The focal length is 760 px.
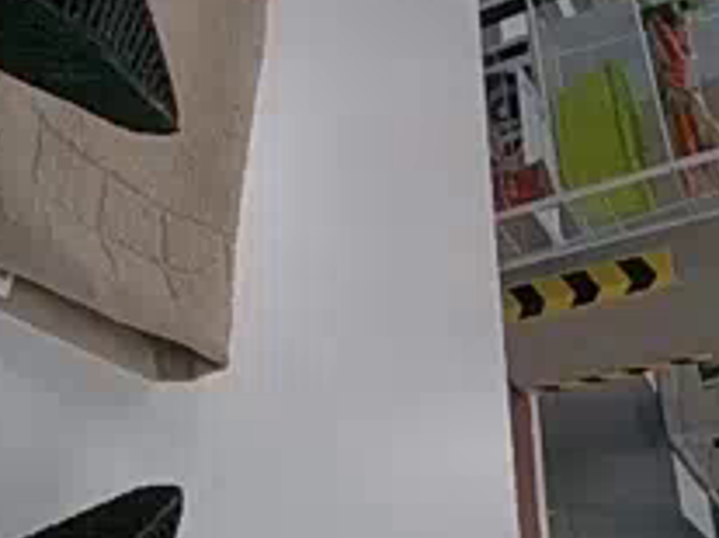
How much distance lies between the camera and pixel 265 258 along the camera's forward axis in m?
0.41

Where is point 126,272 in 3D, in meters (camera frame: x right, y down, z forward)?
(-0.088, 0.002, 0.307)

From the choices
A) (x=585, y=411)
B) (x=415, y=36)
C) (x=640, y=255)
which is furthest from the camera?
(x=585, y=411)

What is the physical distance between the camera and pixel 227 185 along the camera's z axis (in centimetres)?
37.9

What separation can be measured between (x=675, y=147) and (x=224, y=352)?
160.6 centimetres

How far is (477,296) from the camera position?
0.66m

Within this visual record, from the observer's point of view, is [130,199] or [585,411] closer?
[130,199]

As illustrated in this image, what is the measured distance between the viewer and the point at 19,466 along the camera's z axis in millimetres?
259

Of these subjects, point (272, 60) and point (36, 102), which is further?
point (272, 60)

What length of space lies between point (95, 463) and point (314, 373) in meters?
0.15

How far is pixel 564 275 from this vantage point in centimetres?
245.5

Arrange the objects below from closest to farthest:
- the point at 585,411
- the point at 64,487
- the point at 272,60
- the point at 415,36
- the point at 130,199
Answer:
the point at 64,487 → the point at 130,199 → the point at 272,60 → the point at 415,36 → the point at 585,411

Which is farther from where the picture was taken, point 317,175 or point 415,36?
point 415,36

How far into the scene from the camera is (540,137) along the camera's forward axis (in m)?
2.37

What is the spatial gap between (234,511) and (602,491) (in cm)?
415.4

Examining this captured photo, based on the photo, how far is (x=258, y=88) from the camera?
0.44 m

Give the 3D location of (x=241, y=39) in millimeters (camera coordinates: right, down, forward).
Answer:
(-63, -126, 436)

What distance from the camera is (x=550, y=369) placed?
2.98 m

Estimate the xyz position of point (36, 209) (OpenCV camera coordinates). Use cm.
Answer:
(-11.2, -2.0, 28.7)

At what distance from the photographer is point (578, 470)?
376.6 centimetres

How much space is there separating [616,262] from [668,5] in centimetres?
80.7

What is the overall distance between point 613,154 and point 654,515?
414.4 cm

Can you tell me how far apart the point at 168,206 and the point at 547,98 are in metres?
1.78
